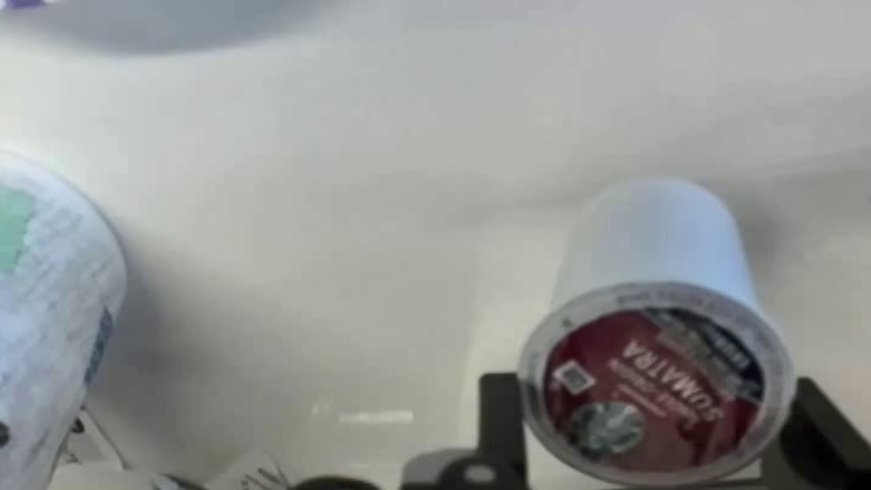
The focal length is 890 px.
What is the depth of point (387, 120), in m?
0.198
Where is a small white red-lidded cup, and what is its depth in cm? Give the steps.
Location: (654, 363)
Edges: (555, 293), (792, 393)
Size in the image = sqrt((792 - 555)^2 + (393 - 293)^2) = 257 px
True size ≈ 4.4 cm
Distance = focal length * true size / size in the image = 890 * 4.4 / 257 = 15.2 cm
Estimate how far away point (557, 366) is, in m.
0.154
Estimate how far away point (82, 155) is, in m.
0.210
